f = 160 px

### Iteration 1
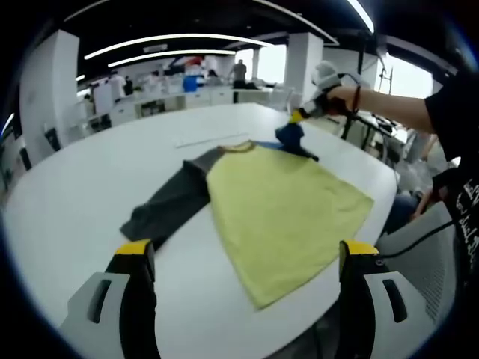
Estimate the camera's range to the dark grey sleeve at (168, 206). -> 28.2 cm

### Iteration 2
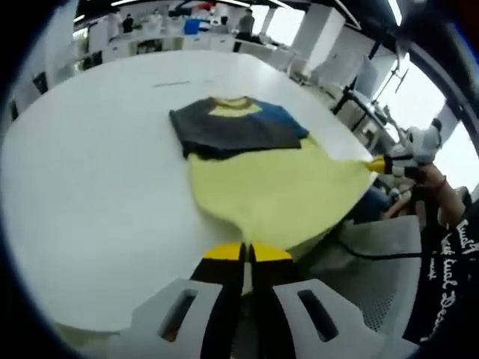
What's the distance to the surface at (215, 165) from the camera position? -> 26.3 cm
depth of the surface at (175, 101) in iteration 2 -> 36.3 cm

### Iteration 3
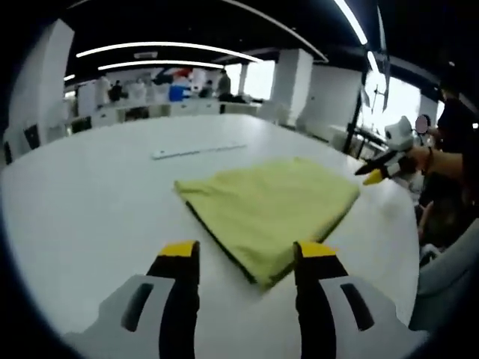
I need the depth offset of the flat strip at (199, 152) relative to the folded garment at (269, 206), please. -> 16.0 cm
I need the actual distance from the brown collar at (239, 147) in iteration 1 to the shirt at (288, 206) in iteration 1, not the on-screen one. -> 27.5 cm
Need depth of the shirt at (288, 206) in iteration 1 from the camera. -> 30.9 cm
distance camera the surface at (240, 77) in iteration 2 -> 58.2 cm
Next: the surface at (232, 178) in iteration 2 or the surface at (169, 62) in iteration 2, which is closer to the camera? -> The surface at (232, 178) in iteration 2
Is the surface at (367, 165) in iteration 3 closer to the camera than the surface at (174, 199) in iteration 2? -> Nope
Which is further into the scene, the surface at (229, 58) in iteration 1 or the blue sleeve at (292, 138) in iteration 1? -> The surface at (229, 58) in iteration 1
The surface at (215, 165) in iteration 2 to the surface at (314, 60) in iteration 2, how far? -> 468.3 cm
